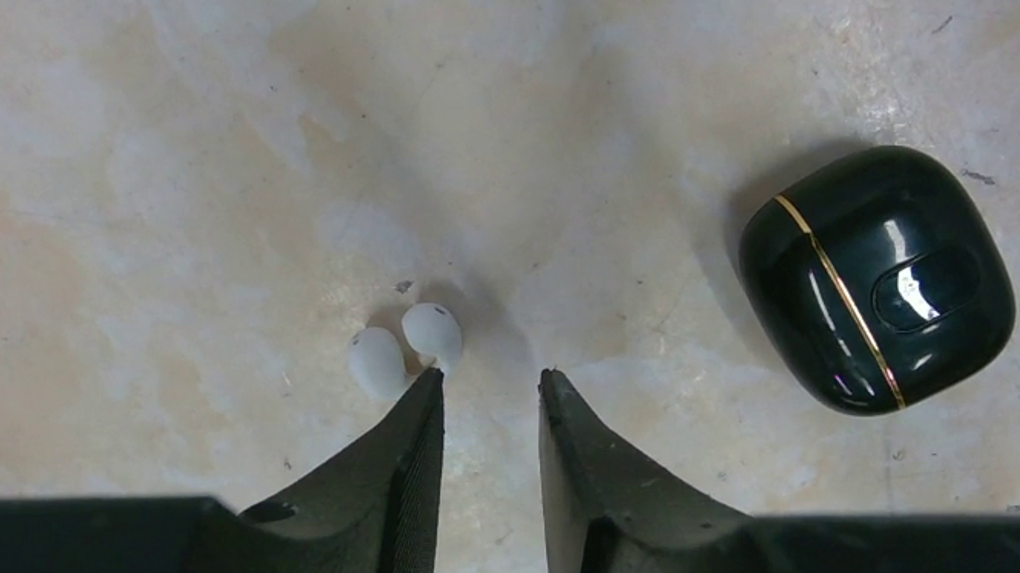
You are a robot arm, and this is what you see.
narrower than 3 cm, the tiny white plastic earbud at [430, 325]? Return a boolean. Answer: true
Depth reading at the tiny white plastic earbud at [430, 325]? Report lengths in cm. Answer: 16.2 cm
